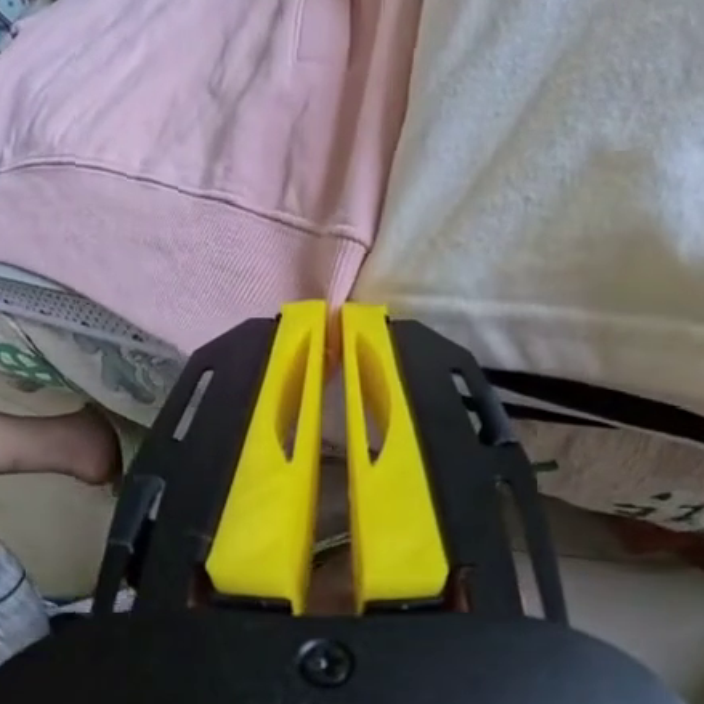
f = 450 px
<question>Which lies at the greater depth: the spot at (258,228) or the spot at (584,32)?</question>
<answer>The spot at (258,228).</answer>
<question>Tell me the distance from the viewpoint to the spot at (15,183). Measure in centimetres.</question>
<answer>Approx. 35 cm.</answer>
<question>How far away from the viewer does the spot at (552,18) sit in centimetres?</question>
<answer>Approx. 16 cm.</answer>
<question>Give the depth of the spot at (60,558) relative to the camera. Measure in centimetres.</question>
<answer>Approx. 95 cm.</answer>
